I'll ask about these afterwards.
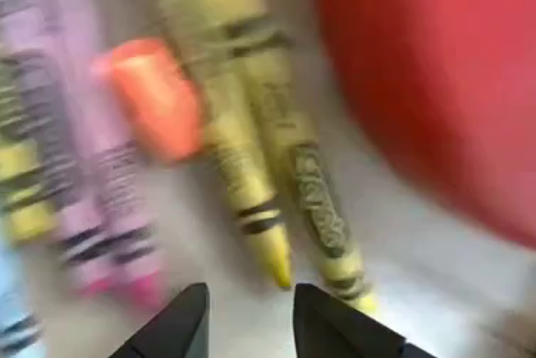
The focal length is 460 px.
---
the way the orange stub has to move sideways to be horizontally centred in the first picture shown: right.
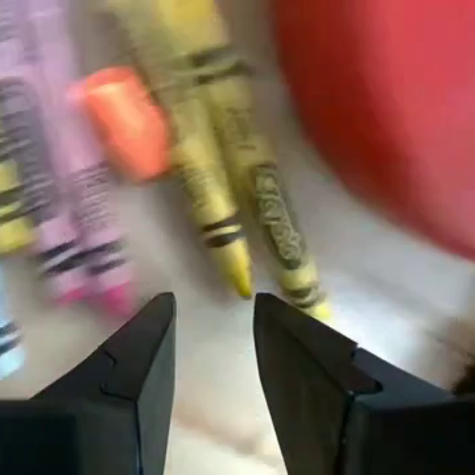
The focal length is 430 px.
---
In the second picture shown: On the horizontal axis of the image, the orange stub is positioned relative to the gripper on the left.
